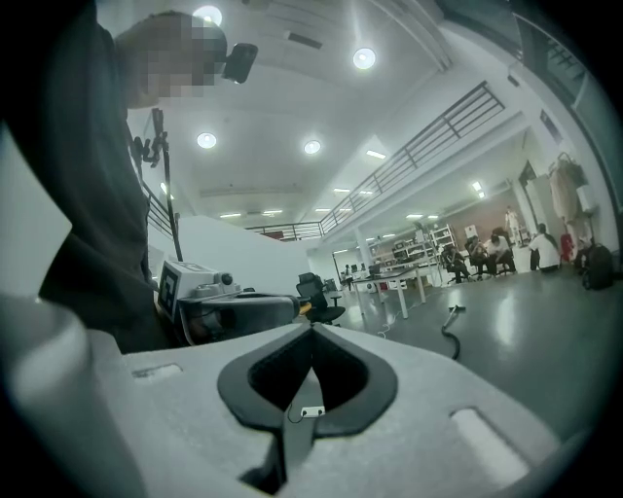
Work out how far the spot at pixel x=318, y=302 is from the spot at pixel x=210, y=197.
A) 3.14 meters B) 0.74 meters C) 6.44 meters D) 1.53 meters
C) 6.44 meters
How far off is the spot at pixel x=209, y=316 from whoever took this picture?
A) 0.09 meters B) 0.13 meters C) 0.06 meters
B) 0.13 meters
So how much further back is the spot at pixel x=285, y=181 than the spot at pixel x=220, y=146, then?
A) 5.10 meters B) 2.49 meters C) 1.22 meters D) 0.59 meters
B) 2.49 meters
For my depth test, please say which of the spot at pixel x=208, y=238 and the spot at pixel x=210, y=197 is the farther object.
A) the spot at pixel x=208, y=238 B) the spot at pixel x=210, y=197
B) the spot at pixel x=210, y=197
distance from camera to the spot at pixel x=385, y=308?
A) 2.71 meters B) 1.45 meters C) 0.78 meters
A) 2.71 meters
